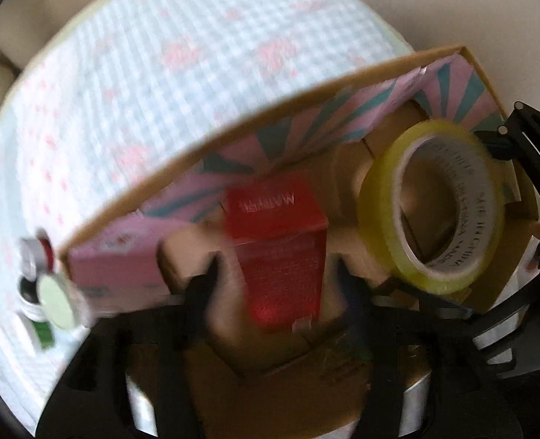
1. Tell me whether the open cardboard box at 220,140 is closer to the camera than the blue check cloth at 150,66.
yes
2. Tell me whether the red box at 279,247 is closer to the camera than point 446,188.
yes
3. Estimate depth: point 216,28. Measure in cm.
around 17.7 centimetres
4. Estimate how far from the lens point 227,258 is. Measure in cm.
around 17.9 centimetres
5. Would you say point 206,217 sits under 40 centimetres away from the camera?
yes
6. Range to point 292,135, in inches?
around 4.5 inches
